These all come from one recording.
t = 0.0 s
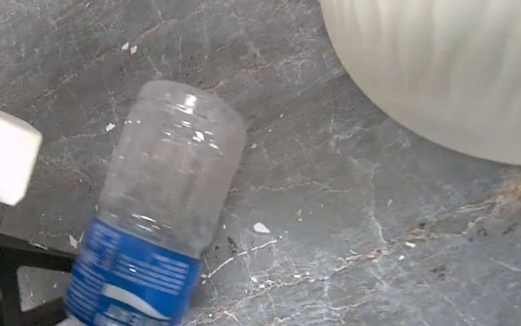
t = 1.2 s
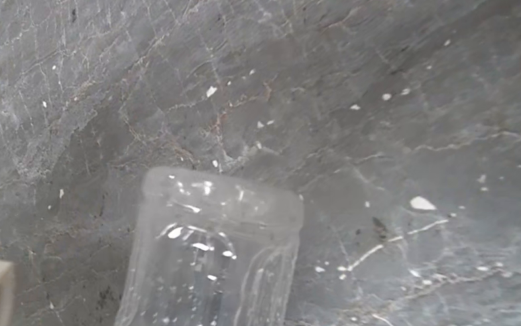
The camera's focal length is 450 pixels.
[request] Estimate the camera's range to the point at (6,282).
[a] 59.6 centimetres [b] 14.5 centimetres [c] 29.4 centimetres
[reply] b
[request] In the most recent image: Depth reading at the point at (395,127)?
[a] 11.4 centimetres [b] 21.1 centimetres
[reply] b
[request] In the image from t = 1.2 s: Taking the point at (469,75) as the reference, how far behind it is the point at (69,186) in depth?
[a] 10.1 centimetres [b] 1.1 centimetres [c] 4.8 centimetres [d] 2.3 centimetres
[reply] a
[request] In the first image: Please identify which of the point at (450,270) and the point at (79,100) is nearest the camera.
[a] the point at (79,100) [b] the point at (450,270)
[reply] b
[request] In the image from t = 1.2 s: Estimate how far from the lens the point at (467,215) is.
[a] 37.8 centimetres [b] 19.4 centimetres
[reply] b
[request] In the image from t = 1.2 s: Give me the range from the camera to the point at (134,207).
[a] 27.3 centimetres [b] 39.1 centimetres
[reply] a
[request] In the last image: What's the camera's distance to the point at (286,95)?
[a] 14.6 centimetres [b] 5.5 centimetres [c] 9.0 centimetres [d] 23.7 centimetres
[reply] d
